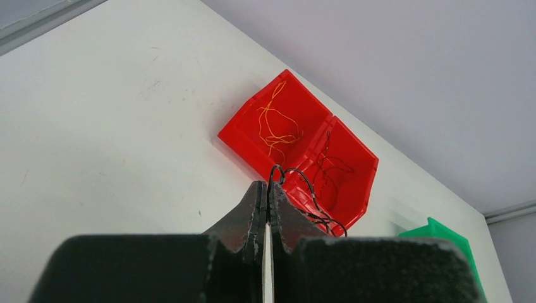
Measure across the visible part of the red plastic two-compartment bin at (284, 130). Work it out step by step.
True size ~ 24.1 cm
Opposite edges: (249, 99), (365, 211)
Size in pixels = sqrt((365 - 249)**2 + (211 - 99)**2) = 161 px
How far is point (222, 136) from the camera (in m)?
0.40
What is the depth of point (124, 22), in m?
0.45
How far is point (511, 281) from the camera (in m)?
0.74
